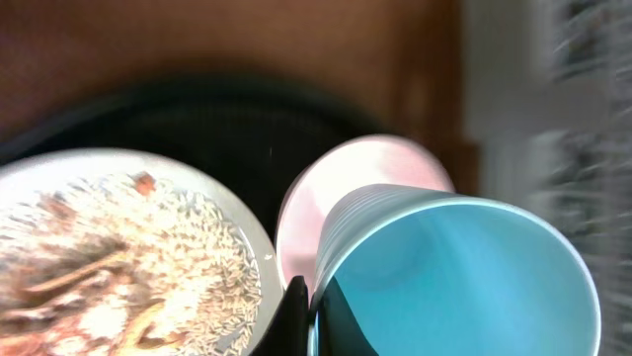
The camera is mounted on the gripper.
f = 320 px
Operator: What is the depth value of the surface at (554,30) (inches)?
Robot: around 7.8 inches
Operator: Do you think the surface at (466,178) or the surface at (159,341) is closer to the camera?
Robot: the surface at (159,341)
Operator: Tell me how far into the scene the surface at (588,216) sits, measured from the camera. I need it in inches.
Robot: around 7.9 inches
